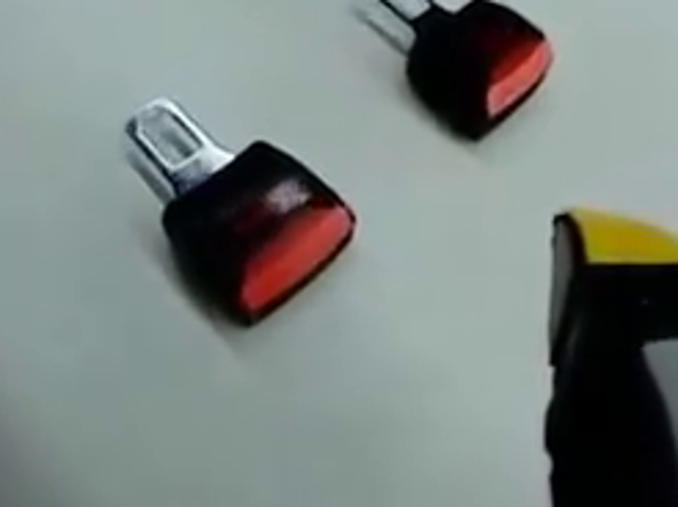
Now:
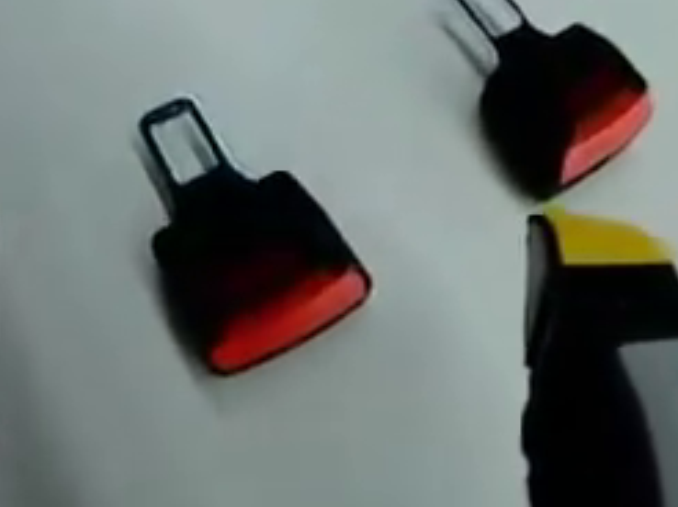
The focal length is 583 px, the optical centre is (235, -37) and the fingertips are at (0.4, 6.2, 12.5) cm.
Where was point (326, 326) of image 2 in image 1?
[326, 262]
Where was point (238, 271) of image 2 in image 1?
[243, 221]
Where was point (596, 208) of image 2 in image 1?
[521, 141]
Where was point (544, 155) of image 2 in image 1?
[467, 101]
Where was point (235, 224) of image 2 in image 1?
[232, 185]
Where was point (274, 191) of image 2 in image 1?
[255, 158]
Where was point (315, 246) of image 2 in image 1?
[304, 196]
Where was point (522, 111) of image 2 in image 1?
[443, 68]
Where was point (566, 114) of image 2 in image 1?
[481, 66]
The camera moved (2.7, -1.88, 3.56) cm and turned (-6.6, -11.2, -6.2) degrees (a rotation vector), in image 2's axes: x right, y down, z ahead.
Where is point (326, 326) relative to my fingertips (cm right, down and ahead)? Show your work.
Match in image 1: (326, 262)
Lens distortion: too large to triangulate
Depth by eye: about 13.7 cm
Right of the camera: about 2.5 cm
Down from the camera: about 10.1 cm
From the fingertips = (right, down, depth) - fingertips = (2.5, 10.1, 13.7) - (0.4, 6.2, 12.5) = (2.1, 3.9, 1.2) cm
Between the fingers? no
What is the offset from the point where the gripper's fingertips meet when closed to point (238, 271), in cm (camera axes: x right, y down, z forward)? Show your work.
Match in image 1: (243, 221)
Lens distortion: too large to triangulate
Depth by eye: about 13.3 cm
Right of the camera: about 0.1 cm
Down from the camera: about 7.8 cm
From the fingertips = (right, down, depth) - fingertips = (0.1, 7.8, 13.3) - (0.4, 6.2, 12.5) = (-0.3, 1.6, 0.8) cm
Between the fingers? maybe
